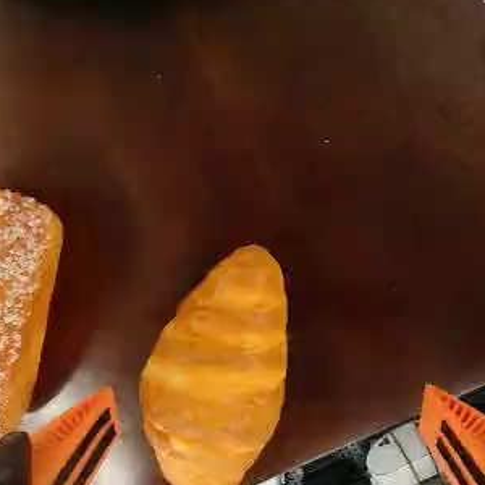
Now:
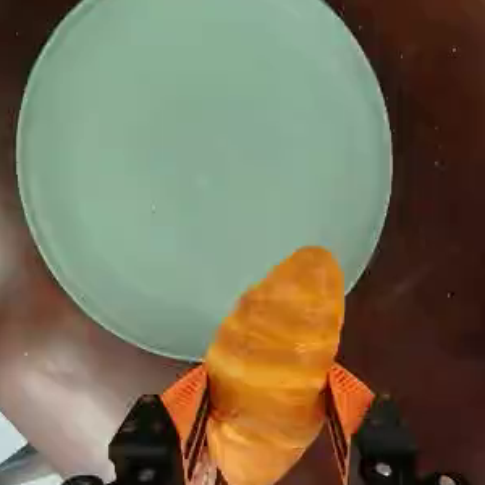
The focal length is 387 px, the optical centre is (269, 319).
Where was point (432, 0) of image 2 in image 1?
out of view
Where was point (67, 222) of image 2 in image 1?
out of view
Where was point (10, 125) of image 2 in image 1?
out of view
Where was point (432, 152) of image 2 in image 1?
out of view
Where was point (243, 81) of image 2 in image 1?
out of view
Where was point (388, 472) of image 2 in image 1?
on the gripper
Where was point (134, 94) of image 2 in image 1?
out of view
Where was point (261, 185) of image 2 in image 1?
out of view
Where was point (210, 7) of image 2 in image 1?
out of view
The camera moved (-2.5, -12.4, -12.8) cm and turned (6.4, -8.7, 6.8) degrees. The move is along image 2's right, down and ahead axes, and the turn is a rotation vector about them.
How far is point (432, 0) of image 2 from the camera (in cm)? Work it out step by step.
In image 1: out of view, so can't triangulate
Depth ~ 23.1 cm
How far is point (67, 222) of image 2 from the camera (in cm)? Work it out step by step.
In image 1: out of view, so can't triangulate
Depth ~ 27.5 cm
